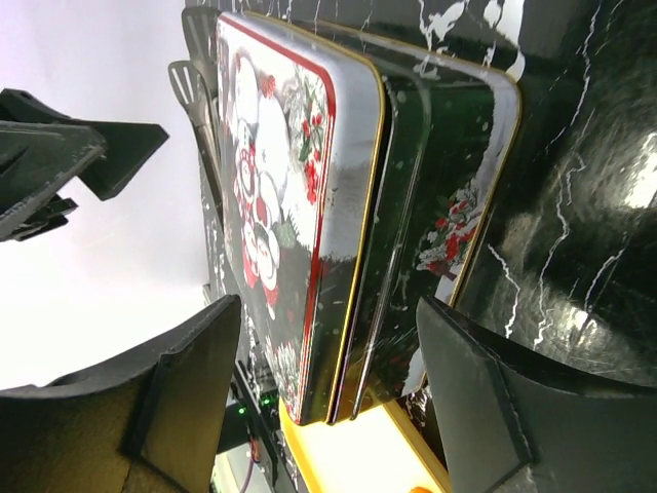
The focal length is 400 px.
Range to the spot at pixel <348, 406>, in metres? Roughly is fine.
0.19m
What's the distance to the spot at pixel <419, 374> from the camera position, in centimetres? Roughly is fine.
21cm
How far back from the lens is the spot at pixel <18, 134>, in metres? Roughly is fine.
0.20m
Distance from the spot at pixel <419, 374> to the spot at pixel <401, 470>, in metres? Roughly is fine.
0.08m
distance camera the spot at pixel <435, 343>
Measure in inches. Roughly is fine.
5in
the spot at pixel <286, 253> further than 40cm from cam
no
